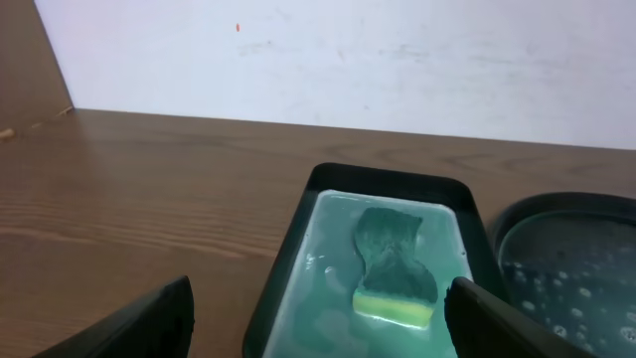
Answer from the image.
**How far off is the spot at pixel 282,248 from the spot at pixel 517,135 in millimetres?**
It comes to 511 mm.

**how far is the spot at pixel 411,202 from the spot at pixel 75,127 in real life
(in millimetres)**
It comes to 581 mm.

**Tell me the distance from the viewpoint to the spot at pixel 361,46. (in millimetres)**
Approximately 526 mm.

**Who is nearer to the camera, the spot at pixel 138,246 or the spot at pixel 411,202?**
The spot at pixel 138,246 is in front.

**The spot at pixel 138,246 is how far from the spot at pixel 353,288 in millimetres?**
roughly 220 mm

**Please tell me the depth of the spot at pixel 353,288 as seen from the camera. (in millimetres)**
Approximately 290 mm.

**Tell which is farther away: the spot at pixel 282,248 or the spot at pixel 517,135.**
The spot at pixel 517,135 is more distant.

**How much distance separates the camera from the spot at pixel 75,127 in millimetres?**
Around 561 mm.

